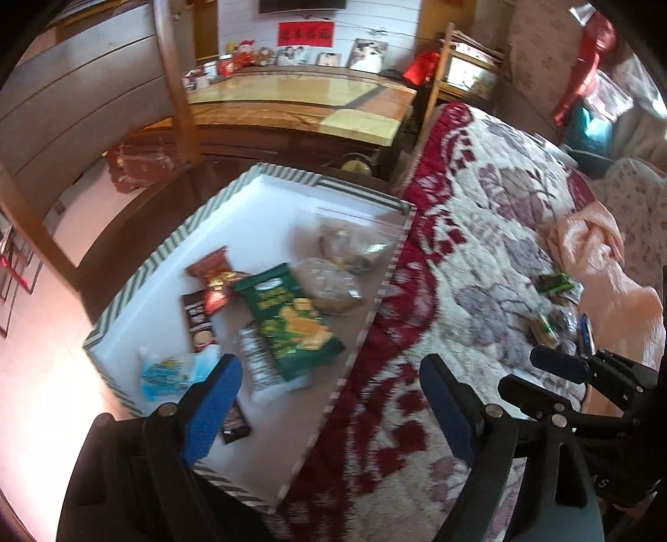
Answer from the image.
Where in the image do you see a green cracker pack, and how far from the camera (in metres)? [287, 321], 0.19 m
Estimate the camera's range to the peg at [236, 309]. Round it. I don't see any peg in this image.
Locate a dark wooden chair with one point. [124, 233]
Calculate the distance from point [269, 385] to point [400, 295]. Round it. About 0.16 m
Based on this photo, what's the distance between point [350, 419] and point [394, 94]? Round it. About 1.07 m
